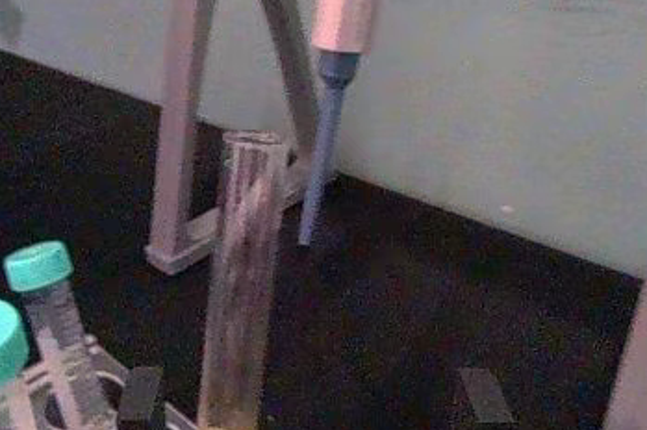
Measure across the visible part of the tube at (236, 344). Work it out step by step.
Actual span ≈ 1.8 cm
Endpoints: (205, 341), (266, 347)
Span in pixels = √((266 - 205)² + (347 - 341)²) = 61 px
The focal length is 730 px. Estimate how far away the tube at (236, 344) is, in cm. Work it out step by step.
Distance from the camera = focal length × actual span / span in pixels = 730 × 1.8 / 61 = 21.5 cm
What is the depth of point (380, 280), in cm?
43.8
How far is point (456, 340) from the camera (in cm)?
39.0
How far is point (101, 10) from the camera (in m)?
0.717
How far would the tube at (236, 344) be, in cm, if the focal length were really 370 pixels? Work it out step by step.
Distance from the camera = focal length × actual span / span in pixels = 370 × 1.8 / 61 = 10.9 cm
